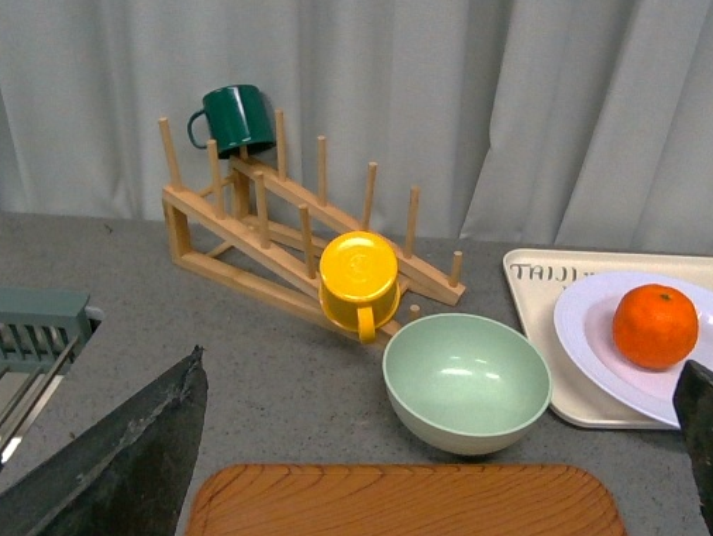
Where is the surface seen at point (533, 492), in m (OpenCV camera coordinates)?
(0.131, 0.166, 0.407)

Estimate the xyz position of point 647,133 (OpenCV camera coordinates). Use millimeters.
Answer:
(339, -157, 636)

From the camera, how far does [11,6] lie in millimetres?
609

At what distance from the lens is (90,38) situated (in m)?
0.643

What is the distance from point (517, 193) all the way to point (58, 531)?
0.679 meters

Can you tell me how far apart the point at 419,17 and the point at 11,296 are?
51.1cm

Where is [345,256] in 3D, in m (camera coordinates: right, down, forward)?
(-0.008, -0.010, 0.480)

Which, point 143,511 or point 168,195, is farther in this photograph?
point 168,195

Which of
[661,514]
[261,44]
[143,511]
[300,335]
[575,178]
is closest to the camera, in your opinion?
[143,511]

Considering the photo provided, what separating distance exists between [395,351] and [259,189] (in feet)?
0.794

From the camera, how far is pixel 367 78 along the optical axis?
635mm

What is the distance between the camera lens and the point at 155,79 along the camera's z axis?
64.9 centimetres

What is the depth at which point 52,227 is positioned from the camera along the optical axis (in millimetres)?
732

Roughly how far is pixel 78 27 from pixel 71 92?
73 mm

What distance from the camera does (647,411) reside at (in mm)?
466

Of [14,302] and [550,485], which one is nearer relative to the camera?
[550,485]

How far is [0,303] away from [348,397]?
37.2 centimetres

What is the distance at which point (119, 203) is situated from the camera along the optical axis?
75.2 cm

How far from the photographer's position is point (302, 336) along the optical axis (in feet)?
1.857

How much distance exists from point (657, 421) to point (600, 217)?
12.46 inches

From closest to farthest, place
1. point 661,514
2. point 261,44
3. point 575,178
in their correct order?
point 661,514
point 261,44
point 575,178

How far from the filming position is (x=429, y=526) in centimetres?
38.2

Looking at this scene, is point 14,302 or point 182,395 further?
point 14,302
